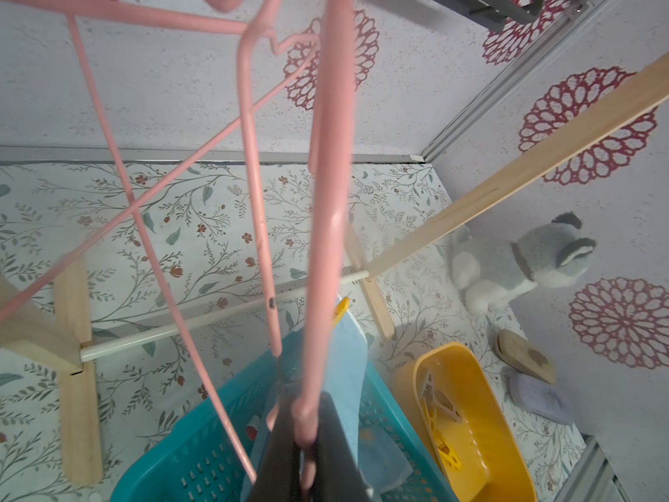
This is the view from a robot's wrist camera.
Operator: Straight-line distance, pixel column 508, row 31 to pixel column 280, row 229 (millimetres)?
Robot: 572 mm.
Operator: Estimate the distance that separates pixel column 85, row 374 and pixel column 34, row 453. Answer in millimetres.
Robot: 68 mm.
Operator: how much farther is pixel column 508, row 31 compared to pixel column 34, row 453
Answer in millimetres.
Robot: 330 mm.
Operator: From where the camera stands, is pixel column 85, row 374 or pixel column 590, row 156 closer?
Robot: Pixel column 85, row 374.
